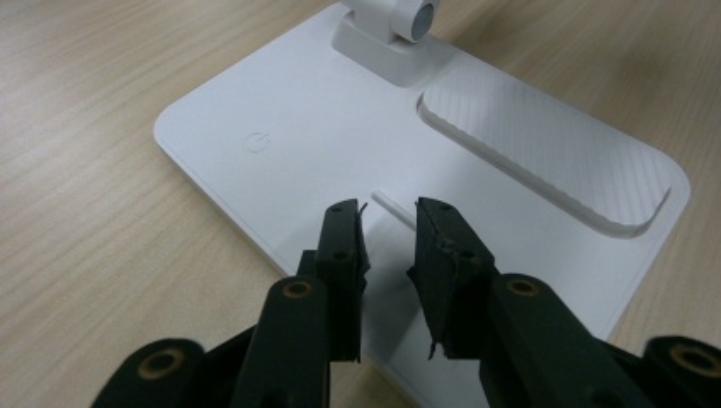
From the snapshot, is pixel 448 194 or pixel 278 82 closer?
pixel 448 194

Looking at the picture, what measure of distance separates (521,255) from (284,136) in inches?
3.64

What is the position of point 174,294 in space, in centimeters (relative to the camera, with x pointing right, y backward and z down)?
(-6.1, -12.0, 3.0)

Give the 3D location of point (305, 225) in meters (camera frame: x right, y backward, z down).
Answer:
(-0.017, -0.120, 0.007)

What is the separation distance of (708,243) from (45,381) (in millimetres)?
221

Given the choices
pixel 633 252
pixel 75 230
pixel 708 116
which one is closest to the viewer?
pixel 633 252

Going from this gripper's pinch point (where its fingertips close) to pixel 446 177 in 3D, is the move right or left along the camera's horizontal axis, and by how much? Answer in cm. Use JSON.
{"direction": "right", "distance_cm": 2.0}

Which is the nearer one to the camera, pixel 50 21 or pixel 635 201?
pixel 635 201

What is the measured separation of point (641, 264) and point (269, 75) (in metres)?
0.15

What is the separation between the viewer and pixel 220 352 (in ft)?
0.21

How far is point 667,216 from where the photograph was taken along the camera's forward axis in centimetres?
11.7

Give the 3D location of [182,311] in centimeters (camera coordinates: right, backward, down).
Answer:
(-5.6, -11.7, 3.5)

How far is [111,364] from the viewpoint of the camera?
0.11m

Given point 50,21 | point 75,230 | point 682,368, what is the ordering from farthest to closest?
point 50,21
point 75,230
point 682,368

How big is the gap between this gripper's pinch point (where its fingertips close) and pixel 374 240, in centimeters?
0.9

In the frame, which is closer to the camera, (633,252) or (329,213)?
(329,213)

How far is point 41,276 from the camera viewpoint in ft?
0.41

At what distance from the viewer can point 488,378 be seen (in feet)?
0.23

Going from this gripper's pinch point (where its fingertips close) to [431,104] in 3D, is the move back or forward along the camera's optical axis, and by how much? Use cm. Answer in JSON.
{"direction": "forward", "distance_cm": 2.8}

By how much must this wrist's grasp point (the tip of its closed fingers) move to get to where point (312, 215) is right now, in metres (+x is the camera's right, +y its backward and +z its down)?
(-0.026, -0.010, -0.003)

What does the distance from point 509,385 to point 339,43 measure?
0.482 ft

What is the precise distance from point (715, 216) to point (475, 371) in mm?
118

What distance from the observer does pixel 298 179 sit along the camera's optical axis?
13.0 cm

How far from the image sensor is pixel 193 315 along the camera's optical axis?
0.383 feet

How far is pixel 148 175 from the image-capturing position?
147mm

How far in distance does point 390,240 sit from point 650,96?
15.5cm

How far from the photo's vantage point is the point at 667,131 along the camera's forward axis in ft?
0.53
